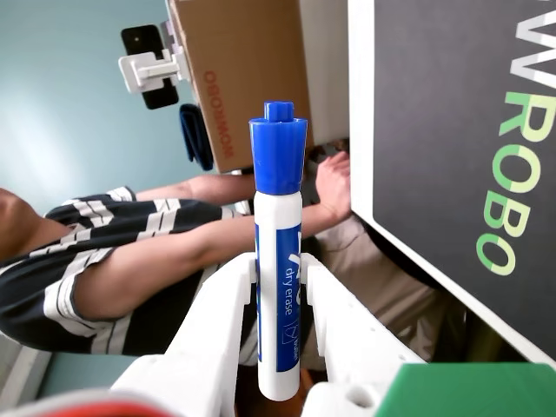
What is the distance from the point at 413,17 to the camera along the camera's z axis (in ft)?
0.982

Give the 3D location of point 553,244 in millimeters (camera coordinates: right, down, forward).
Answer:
(211, 24, 226)

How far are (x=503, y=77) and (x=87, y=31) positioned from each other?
8.934 ft

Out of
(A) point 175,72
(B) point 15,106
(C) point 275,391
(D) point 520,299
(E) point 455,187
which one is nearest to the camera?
(C) point 275,391

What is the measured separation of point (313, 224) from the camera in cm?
61.8

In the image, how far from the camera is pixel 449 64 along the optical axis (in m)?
0.274

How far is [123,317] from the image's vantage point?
53.4 centimetres

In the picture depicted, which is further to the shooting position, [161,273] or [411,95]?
[161,273]

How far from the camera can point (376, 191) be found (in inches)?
18.29

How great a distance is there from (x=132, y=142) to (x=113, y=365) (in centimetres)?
177.4

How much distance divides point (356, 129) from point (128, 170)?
98.18 inches

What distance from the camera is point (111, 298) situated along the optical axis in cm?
49.7

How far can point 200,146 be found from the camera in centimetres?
80.4

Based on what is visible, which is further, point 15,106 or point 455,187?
point 15,106

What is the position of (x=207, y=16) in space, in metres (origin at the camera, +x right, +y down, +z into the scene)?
(-0.150, -0.425, 0.653)

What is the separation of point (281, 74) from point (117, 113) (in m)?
2.106

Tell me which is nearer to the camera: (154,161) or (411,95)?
(411,95)

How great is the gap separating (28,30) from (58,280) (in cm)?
249.4

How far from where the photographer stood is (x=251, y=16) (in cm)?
67.0

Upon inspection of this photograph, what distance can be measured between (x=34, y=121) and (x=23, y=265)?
236.9cm

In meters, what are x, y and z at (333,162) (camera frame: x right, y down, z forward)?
(0.121, -0.107, 0.644)

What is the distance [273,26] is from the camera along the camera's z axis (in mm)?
687

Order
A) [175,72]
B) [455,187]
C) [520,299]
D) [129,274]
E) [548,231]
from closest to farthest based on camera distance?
[548,231] → [520,299] → [455,187] → [129,274] → [175,72]
